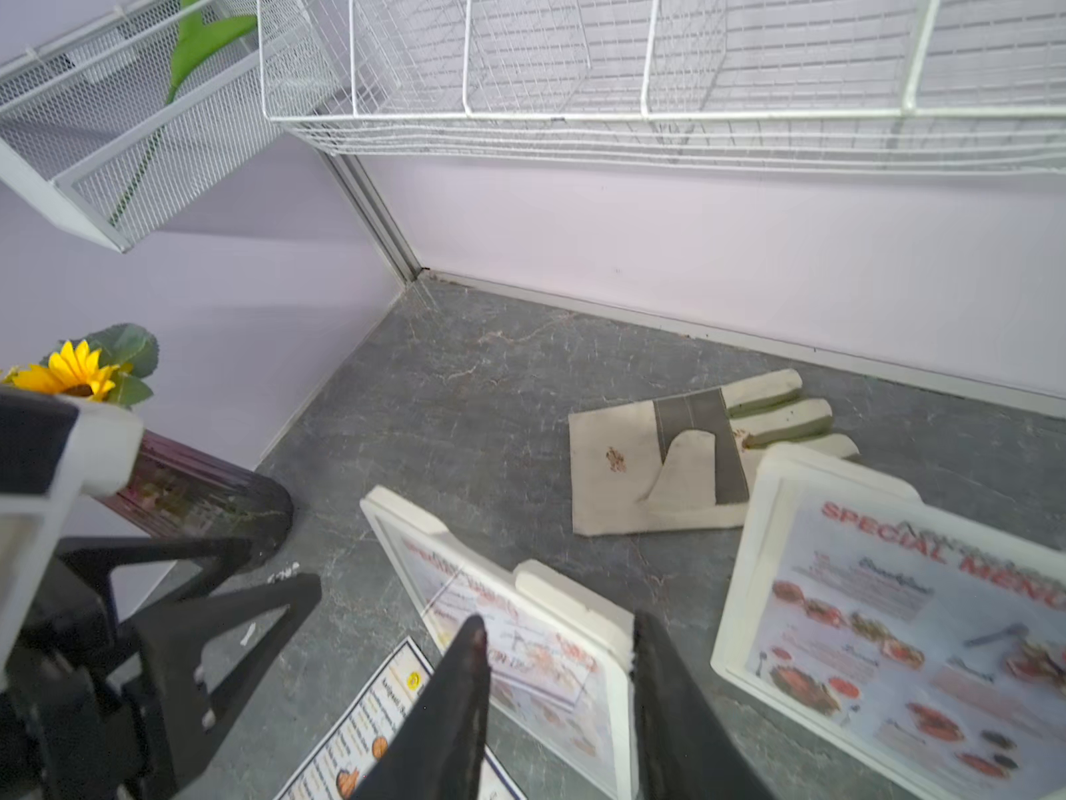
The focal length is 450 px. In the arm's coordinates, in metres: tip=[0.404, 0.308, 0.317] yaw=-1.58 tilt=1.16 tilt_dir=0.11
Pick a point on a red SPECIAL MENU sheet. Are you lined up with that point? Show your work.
Red SPECIAL MENU sheet: at (990, 676)
Where the gripper would land if it went straight down: (668, 742)
Error right in the picture ≈ 0.151 m
Error up in the picture ≈ 0.014 m
Picture right, in the arm's axes = (cos(yaw), sin(yaw)) = (cos(-1.58), sin(-1.58)) = (-0.009, -1.000)
Picture up, in the arm's axes = (-sin(yaw), cos(yaw)) = (1.000, -0.009)
Move = error right * picture right + error up * picture up = 0.151 * (-0.009, -1.000) + 0.014 * (1.000, -0.009) = (0.013, -0.151) m
Goal = tip + move = (0.404, 0.308) + (0.013, -0.151) = (0.417, 0.157) m
Distance to move = sqrt(0.013^2 + (-0.151)^2) = 0.152 m
Lined up (within 0.02 m)? 0.152 >= 0.02, so no
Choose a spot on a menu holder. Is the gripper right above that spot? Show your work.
Menu holder: at (559, 635)
Where the gripper would land if it went straight down: (668, 742)
Error right in the picture ≈ -0.026 m
Error up in the picture ≈ 0.024 m
Picture right, in the arm's axes = (cos(yaw), sin(yaw)) = (cos(-1.58), sin(-1.58)) = (-0.009, -1.000)
Picture up, in the arm's axes = (-sin(yaw), cos(yaw)) = (1.000, -0.009)
Move = error right * picture right + error up * picture up = -0.026 * (-0.009, -1.000) + 0.024 * (1.000, -0.009) = (0.024, 0.026) m
Goal = tip + move = (0.404, 0.308) + (0.024, 0.026) = (0.428, 0.334) m
Distance to move = sqrt(0.024^2 + 0.026^2) = 0.035 m
Lined up (within 0.02 m)? 0.035 >= 0.02, so no
